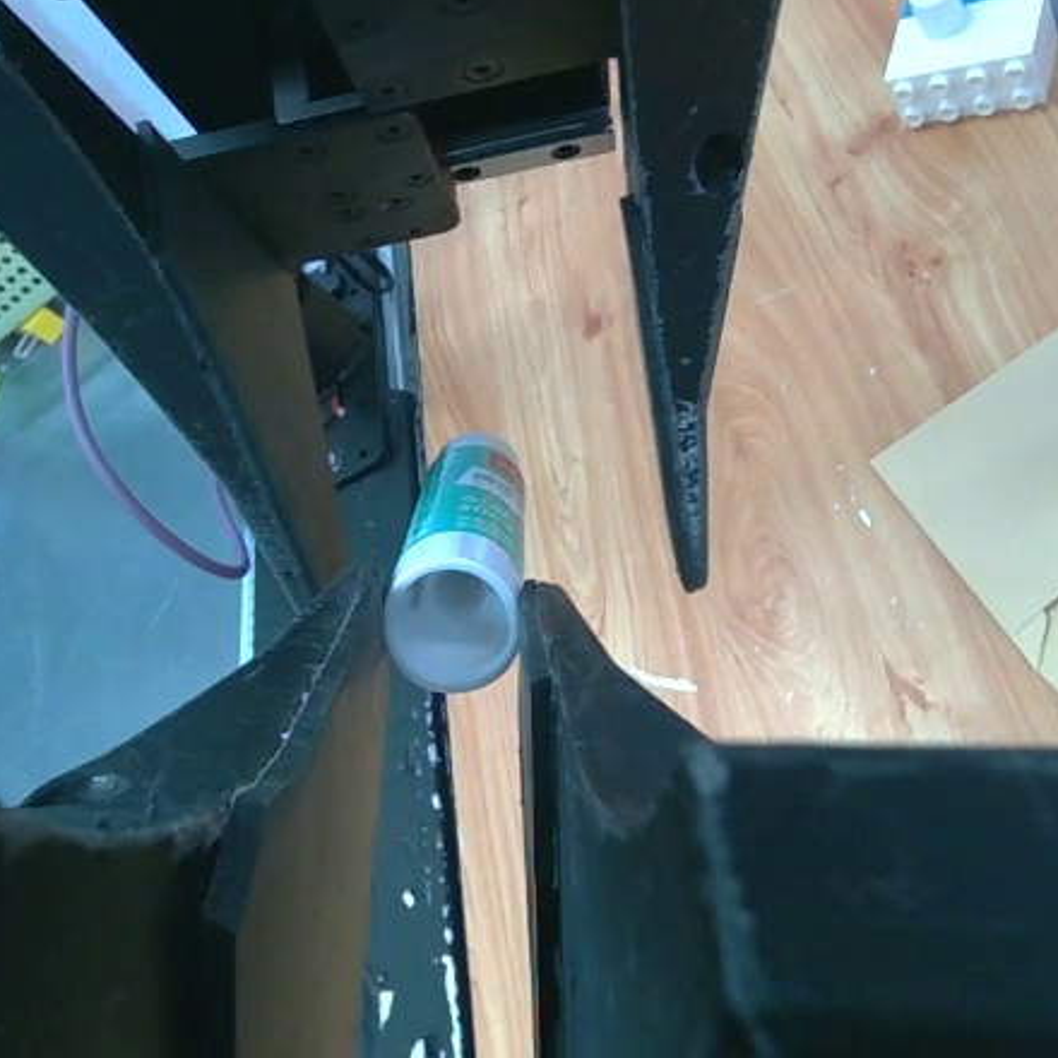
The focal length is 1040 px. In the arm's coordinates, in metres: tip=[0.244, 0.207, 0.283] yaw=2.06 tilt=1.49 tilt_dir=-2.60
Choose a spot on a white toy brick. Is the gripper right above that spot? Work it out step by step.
White toy brick: at (975, 34)
Going straight down, the gripper lands at: (453, 599)
Gap right in the picture ≈ 0.113 m
Gap up in the picture ≈ 0.353 m
Picture right, in the arm's axes = (cos(yaw), sin(yaw)) = (cos(2.06), sin(2.06)) = (-0.470, 0.883)
Picture up, in the arm's axes = (-sin(yaw), cos(yaw)) = (-0.883, -0.470)
Move = gap right × picture right + gap up × picture up = 0.113 × (-0.470, 0.883) + 0.353 × (-0.883, -0.470) = (-0.365, -0.066) m
Goal = tip + move = (0.244, 0.207) + (-0.365, -0.066) = (-0.121, 0.141) m
Length of the move = √((-0.365)² + (-0.066)²) = 0.371 m
Lined up (within 0.02 m)? 0.371 ≥ 0.02, so no
